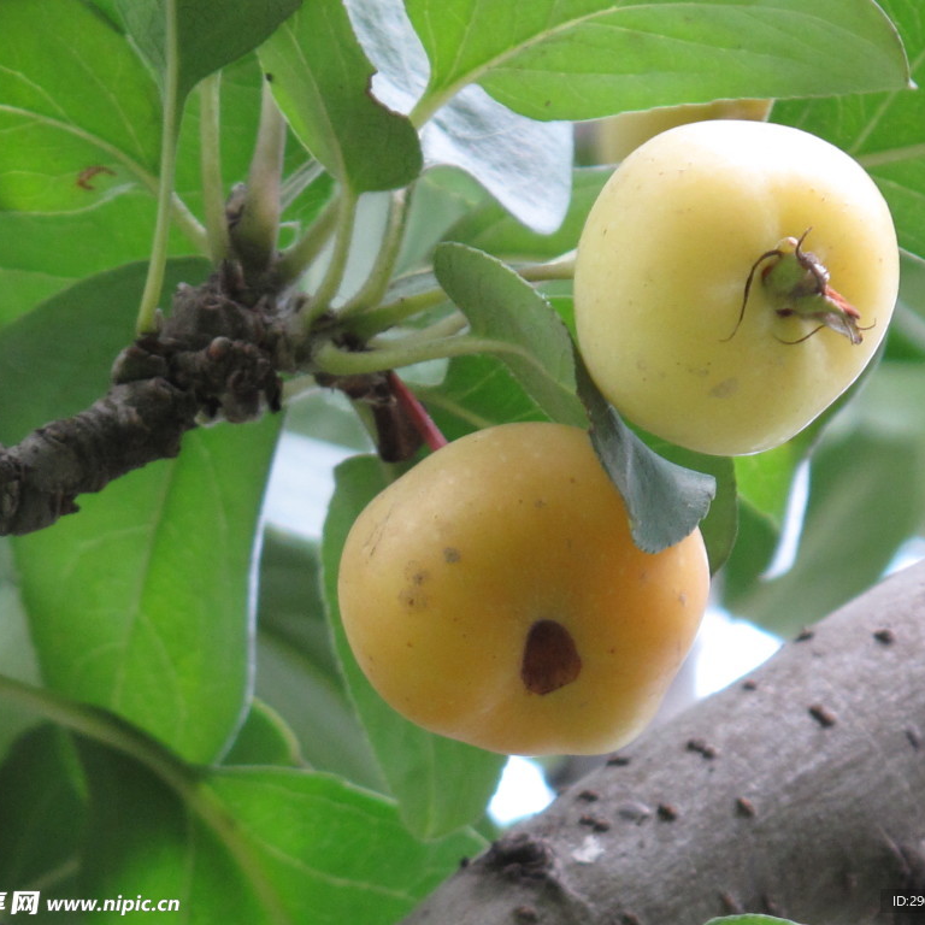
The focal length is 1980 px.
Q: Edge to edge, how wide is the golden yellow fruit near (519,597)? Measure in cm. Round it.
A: 3 cm
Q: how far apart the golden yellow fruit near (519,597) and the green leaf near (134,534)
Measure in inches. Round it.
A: 3 in
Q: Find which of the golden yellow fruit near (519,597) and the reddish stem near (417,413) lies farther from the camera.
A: the reddish stem
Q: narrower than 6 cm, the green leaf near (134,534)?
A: yes
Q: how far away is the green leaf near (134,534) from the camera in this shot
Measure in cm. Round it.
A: 20 cm
